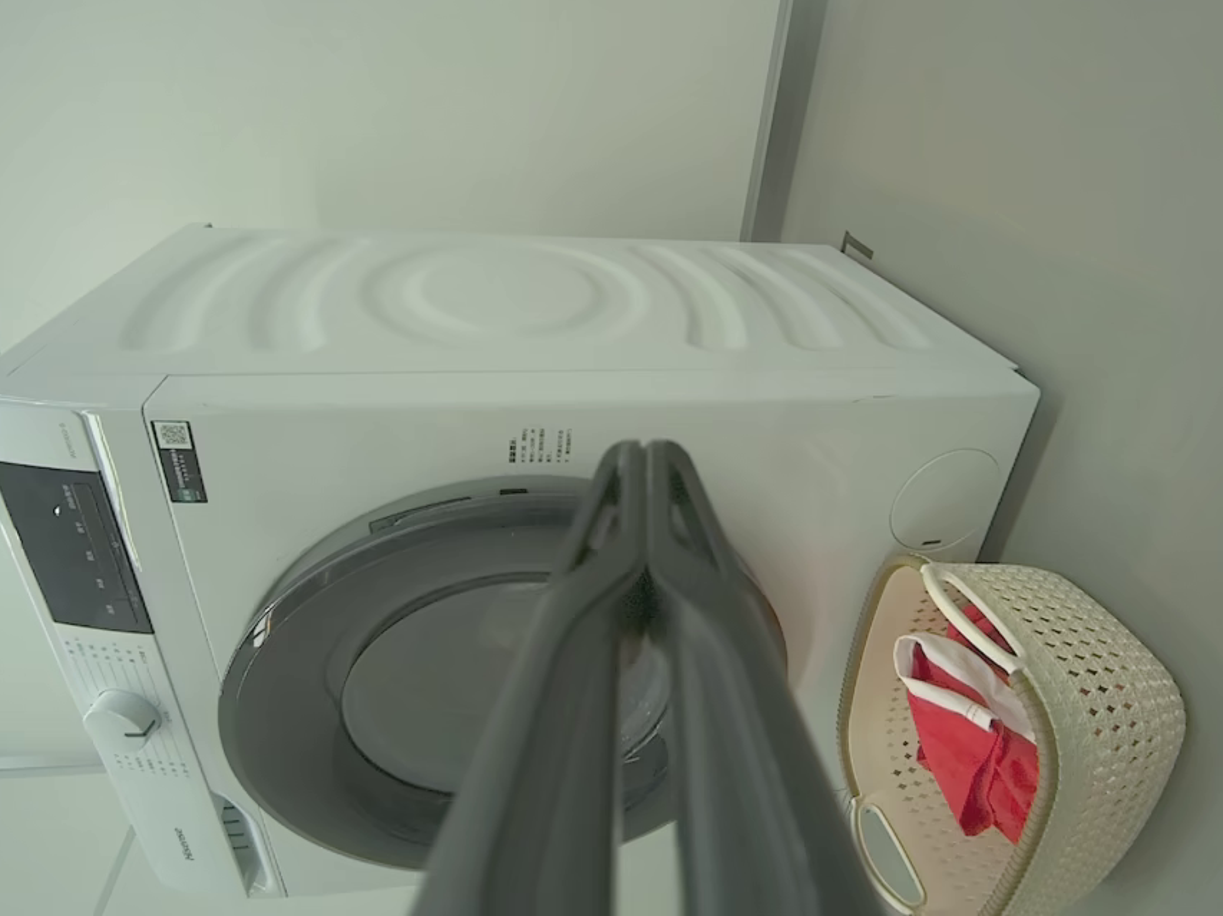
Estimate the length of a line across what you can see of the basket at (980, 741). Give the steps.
Actual size ≈ 26.2 cm
Edges: (840, 728), (1173, 761)
Size in the image = √((1173 − 840)² + (761 − 728)²) = 335 px
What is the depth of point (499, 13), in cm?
95.0
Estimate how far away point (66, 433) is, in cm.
49.3
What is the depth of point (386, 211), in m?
1.062
